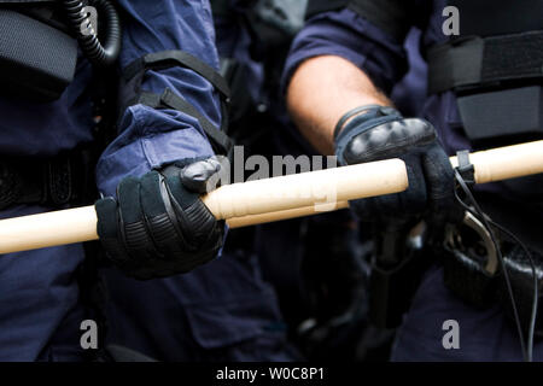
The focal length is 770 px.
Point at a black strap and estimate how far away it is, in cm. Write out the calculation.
Position in the image: (177, 100)
Endpoints: (134, 60), (232, 144)
Span in pixels = √((232 - 134)² + (144 - 60)²) = 129 px
Real span ≈ 11.8 cm
Distance = focal length · real span / span in pixels = 770 · 11.8 / 129 = 70.4 cm
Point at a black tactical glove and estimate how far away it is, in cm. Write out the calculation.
Position in the image: (162, 221)
Endpoints: (109, 257), (220, 170)
Span in pixels = √((220 - 109)² + (257 - 170)²) = 141 px
Real span ≈ 11.6 cm
Distance = focal length · real span / span in pixels = 770 · 11.6 / 141 = 63.3 cm
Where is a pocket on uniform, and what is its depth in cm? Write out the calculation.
Position in the image: (232, 321)
Endpoints: (191, 328), (278, 313)
Span in pixels = √((278 - 191)² + (328 - 313)²) = 88 px
Real span ≈ 11.9 cm
Distance = focal length · real span / span in pixels = 770 · 11.9 / 88 = 104.1 cm
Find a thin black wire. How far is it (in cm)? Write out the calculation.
Position in the image: (535, 300)
Endpoints: (455, 170), (532, 356)
Span in pixels = √((532 - 455)² + (356 - 170)²) = 201 px
Real span ≈ 18.8 cm
Distance = focal length · real span / span in pixels = 770 · 18.8 / 201 = 72.0 cm
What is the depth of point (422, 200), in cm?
70.1
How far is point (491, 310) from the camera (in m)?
0.832
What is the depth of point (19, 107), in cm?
68.9
